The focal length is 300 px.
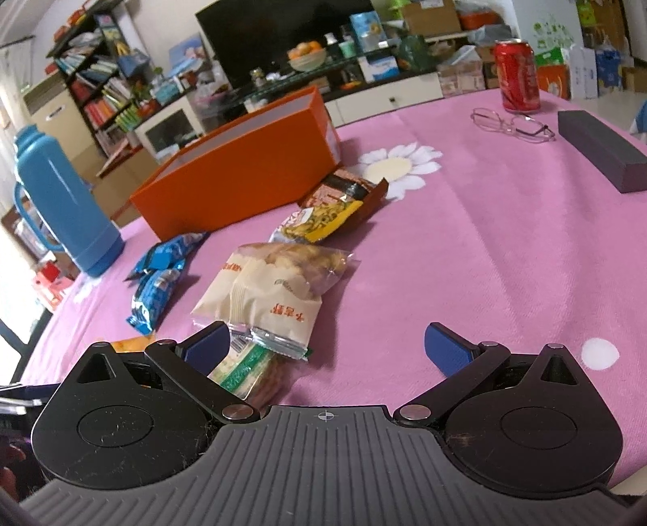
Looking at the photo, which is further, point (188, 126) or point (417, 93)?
point (188, 126)

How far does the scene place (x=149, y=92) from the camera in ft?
5.260

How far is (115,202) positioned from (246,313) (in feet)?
5.253

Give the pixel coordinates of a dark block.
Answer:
(602, 149)

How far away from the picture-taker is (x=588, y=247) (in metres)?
0.162

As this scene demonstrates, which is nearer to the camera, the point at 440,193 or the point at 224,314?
the point at 224,314

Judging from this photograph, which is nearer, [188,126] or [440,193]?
[440,193]

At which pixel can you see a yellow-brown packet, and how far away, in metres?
[327, 211], 0.275 metres

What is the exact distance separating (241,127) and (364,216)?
0.306 metres

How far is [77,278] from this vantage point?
0.572 meters

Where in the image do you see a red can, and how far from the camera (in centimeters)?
(519,77), 31.2 centimeters

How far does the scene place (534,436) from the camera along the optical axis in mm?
41

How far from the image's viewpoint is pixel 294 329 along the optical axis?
176 mm

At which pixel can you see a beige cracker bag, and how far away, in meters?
(263,291), 0.186 meters

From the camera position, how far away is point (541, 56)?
1.057 m

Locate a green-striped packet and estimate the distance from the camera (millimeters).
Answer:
[246,368], 176 millimeters

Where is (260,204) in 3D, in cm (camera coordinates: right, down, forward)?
(-8.7, -6.1, 36.8)

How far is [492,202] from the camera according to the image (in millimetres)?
238

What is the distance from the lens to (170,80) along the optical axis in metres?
1.472

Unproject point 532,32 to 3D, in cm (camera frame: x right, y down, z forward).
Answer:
(113.7, -123.6, 104.2)

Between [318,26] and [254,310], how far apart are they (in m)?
1.790

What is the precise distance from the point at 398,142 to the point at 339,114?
4.044ft
